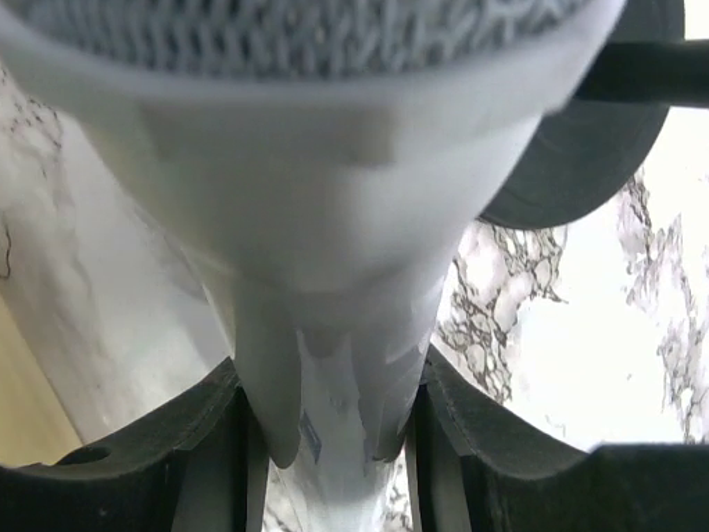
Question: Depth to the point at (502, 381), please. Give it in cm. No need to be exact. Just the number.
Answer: 23

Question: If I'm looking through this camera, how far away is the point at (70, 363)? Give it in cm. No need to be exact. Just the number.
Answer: 15

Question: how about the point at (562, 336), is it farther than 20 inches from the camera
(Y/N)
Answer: N.

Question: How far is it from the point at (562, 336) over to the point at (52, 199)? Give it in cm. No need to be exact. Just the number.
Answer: 20

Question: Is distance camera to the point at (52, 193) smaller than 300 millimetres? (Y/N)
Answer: Y.

